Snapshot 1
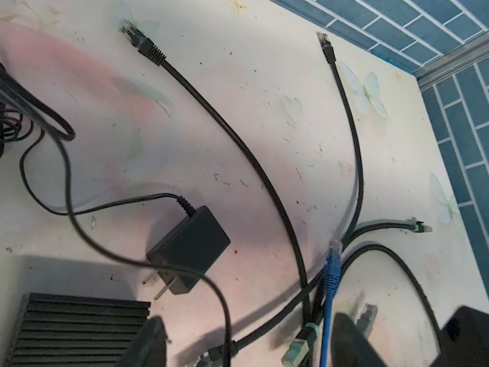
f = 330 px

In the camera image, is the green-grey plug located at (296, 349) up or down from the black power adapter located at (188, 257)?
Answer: down
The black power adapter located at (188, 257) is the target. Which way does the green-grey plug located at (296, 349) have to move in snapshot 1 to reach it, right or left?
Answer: left
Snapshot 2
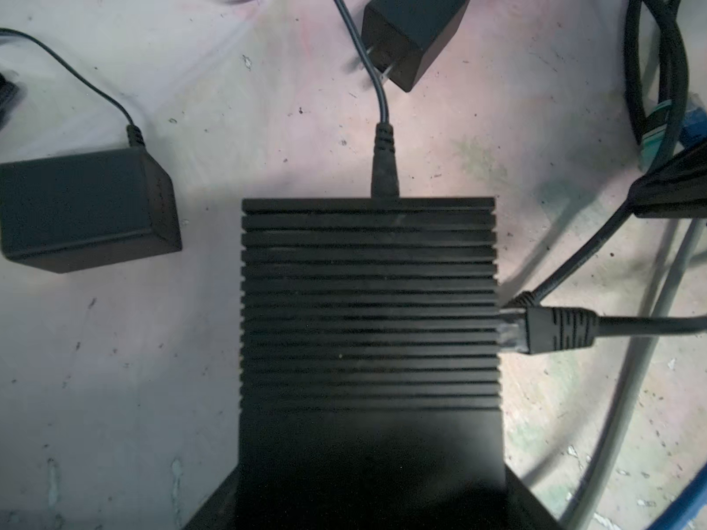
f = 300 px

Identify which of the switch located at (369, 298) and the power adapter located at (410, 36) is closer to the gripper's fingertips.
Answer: switch
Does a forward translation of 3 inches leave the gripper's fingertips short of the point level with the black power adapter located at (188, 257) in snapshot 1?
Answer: yes
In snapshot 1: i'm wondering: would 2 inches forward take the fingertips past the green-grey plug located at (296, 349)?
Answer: no
